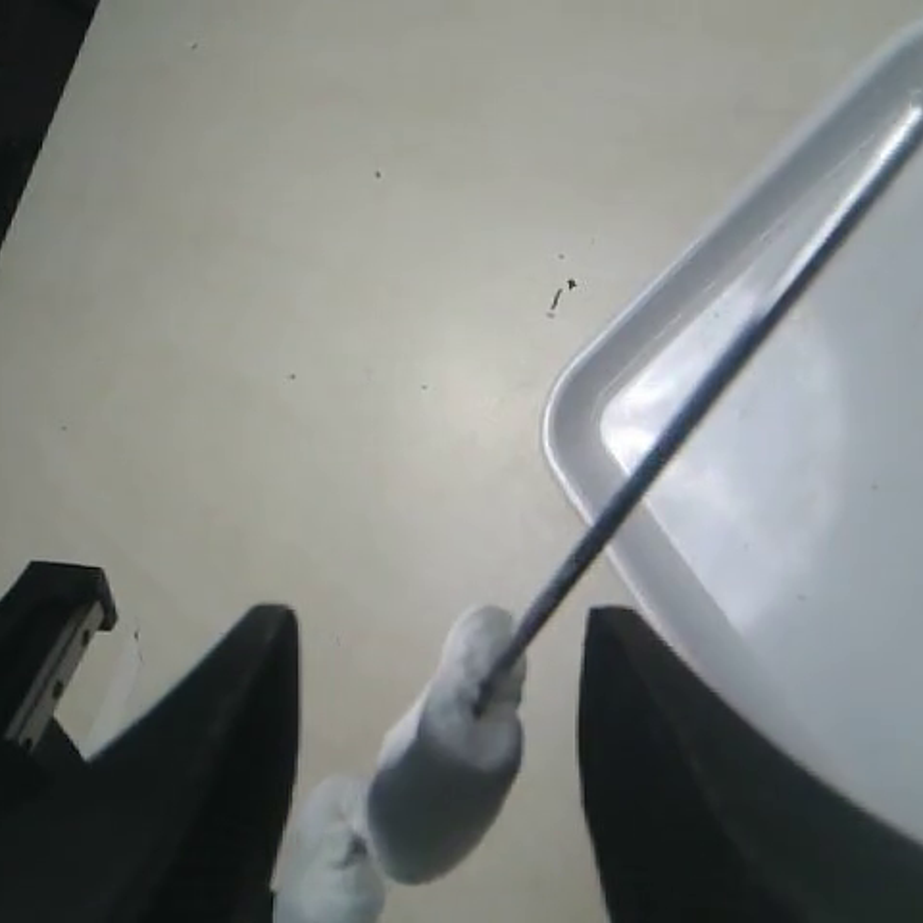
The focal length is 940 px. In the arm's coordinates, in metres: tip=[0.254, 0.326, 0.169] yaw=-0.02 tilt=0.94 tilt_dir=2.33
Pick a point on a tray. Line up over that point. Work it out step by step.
Tray: at (845, 548)
Going straight down, the gripper lands at: (912, 679)
Error right in the picture: about -0.014 m
Error up in the picture: about 0.035 m
Picture right, in the arm's axes = (cos(yaw), sin(yaw)) = (cos(-0.02), sin(-0.02)) = (1.000, -0.020)
Picture up, in the arm's axes = (-sin(yaw), cos(yaw)) = (0.020, 1.000)
Move = error right * picture right + error up * picture up = -0.014 * (1.000, -0.020) + 0.035 * (0.020, 1.000) = (-0.013, 0.035) m
Target = tip + move = (0.254, 0.326) + (-0.013, 0.035) = (0.241, 0.361) m
Length of the move = sqrt((-0.013)^2 + 0.035^2) = 0.037 m
Lined up already (within 0.02 m)? 0.037 >= 0.02, so no
